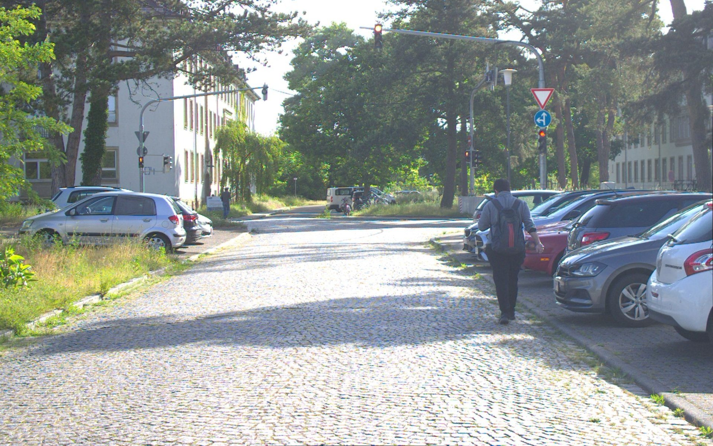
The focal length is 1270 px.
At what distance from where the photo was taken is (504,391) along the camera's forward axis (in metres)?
9.69

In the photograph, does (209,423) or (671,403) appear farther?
(671,403)

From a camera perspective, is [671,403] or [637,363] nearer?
[671,403]

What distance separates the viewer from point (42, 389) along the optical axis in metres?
10.1

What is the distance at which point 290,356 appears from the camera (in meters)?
11.5

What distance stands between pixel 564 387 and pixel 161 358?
378 cm

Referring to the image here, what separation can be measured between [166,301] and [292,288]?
7.27 ft

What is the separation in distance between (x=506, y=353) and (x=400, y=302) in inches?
215

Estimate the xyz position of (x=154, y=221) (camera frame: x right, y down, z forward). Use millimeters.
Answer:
(-4545, 70, 28979)

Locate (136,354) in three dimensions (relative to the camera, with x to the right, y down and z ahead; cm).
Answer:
(-205, 126, 1195)

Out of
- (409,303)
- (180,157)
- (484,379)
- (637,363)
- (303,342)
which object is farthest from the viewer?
(180,157)

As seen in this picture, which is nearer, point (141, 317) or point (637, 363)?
point (637, 363)

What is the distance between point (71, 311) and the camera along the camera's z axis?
635 inches

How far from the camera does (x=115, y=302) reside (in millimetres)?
18063

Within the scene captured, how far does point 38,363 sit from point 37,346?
1.32 meters

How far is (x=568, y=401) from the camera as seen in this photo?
937cm

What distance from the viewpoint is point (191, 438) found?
308 inches

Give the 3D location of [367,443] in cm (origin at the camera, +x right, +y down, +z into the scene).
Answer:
(8, 136, 773)

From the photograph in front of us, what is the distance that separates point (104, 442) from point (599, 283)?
778 cm

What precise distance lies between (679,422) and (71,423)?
4.18 metres

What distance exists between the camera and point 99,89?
4438 cm

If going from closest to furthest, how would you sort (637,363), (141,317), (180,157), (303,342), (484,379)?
1. (484,379)
2. (637,363)
3. (303,342)
4. (141,317)
5. (180,157)

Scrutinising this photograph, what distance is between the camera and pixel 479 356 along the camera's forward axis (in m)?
11.7
